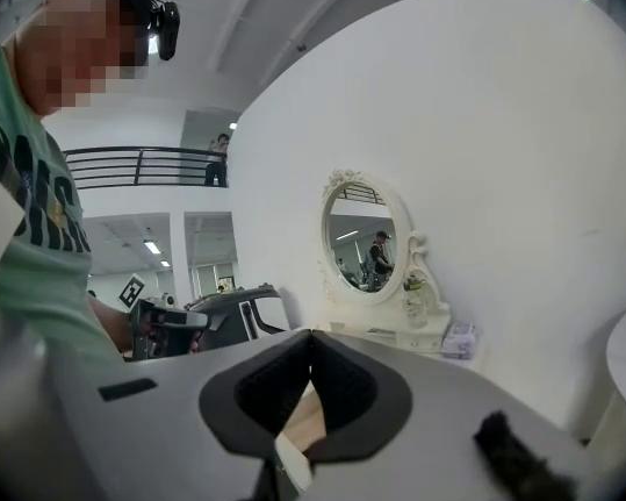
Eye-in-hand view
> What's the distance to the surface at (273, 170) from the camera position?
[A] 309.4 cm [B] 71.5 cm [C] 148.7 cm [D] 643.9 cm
C
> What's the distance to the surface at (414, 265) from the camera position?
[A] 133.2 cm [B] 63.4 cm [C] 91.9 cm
B
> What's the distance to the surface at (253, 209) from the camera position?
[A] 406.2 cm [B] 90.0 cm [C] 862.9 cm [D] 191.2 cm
D
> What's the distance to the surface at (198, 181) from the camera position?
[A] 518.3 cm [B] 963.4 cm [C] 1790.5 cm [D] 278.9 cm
D
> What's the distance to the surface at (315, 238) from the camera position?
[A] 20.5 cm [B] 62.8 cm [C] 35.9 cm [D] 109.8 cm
D
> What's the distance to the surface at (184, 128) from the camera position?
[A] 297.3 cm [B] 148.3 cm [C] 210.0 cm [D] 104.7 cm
A
